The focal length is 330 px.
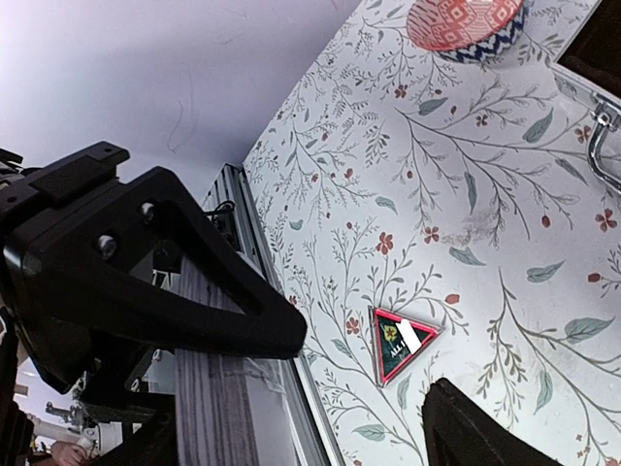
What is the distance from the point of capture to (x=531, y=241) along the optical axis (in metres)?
0.18

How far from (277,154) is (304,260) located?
0.19m

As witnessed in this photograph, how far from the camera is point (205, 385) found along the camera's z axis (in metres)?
0.08

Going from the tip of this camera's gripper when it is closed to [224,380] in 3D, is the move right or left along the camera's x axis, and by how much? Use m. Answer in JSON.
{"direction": "left", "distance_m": 0.025}

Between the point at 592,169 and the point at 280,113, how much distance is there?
46.1cm

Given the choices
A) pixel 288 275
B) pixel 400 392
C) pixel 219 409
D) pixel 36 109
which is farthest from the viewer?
pixel 36 109

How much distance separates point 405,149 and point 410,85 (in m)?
0.08

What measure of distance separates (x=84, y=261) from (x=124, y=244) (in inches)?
0.70

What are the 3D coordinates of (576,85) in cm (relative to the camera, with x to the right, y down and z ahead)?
(17.0, -9.4, 15.1)

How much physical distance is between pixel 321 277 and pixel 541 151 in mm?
231

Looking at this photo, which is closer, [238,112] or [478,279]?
[478,279]

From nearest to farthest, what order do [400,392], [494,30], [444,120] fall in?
[494,30], [400,392], [444,120]

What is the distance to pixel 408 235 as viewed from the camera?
263mm

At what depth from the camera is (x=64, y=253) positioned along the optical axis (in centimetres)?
6.7

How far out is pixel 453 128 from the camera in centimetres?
25.5

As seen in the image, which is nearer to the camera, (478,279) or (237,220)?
(478,279)

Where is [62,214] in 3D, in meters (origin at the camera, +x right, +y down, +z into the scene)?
(-0.071, -0.005, 0.076)

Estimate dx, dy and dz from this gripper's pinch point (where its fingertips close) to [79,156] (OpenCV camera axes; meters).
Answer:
(-0.085, -0.079, 0.003)

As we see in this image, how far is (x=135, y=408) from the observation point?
10.5 cm

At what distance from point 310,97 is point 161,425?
1.528ft

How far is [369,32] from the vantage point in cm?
39.6

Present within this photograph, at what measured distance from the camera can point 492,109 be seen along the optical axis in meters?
0.23

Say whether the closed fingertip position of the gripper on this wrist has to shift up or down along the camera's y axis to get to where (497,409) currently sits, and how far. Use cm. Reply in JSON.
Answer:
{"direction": "down", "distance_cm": 5.9}

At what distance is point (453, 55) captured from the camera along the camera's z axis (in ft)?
0.71

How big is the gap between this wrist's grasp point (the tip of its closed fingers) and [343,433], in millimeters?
197

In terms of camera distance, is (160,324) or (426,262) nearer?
(160,324)

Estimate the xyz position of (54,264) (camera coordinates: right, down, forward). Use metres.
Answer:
(-0.062, 0.008, 0.063)
